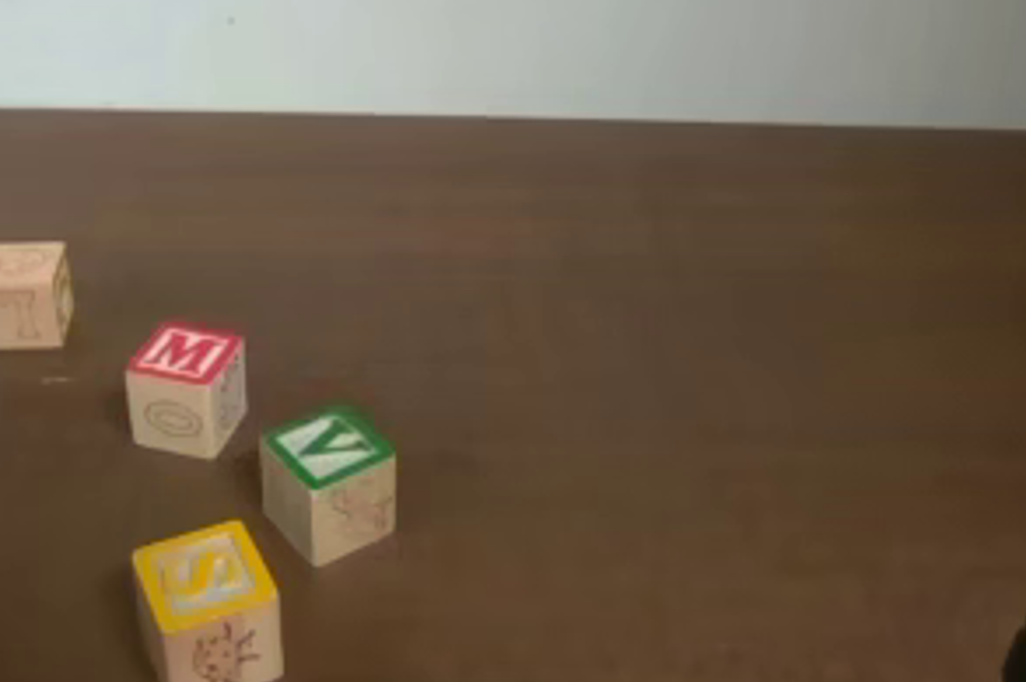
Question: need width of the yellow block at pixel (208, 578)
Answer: 30 mm

